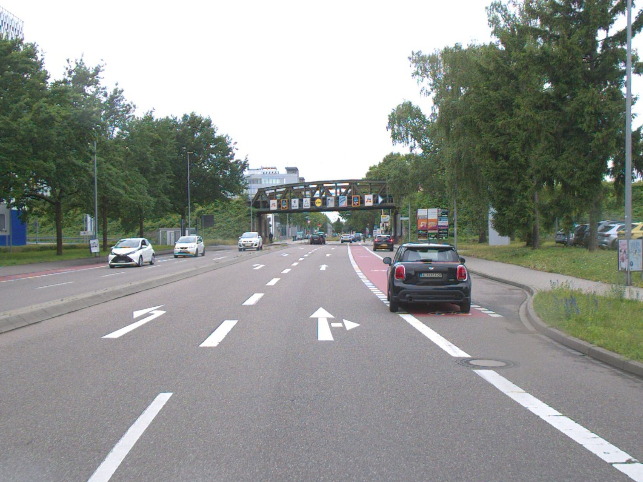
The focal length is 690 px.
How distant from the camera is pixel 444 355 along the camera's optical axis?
893 centimetres

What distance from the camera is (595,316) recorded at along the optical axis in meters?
11.7

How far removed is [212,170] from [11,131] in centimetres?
4001

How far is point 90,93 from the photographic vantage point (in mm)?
52299

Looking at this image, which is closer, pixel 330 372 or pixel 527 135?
pixel 330 372

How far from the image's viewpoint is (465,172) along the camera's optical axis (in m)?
42.7

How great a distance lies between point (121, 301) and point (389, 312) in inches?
247

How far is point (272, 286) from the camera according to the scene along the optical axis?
794 inches

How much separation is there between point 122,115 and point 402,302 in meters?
52.7

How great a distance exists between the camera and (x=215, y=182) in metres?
78.5

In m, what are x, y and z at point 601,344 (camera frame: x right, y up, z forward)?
(3.80, -1.34, 9.33)

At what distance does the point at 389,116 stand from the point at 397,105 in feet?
14.9

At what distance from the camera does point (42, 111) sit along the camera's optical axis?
127 feet

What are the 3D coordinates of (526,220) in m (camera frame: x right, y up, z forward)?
(10.72, 1.03, 35.91)

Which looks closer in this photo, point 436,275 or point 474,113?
point 436,275

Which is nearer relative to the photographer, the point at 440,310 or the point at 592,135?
the point at 440,310

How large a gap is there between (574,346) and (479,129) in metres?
29.4

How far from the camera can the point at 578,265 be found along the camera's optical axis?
25.2m

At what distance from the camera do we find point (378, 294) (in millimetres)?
18468

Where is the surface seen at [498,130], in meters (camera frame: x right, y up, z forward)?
(9.33, 5.54, 36.24)

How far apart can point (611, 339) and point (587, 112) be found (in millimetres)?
19598

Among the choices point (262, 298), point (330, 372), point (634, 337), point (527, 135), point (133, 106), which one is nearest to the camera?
point (330, 372)

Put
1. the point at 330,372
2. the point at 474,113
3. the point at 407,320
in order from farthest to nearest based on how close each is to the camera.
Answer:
the point at 474,113 > the point at 407,320 > the point at 330,372
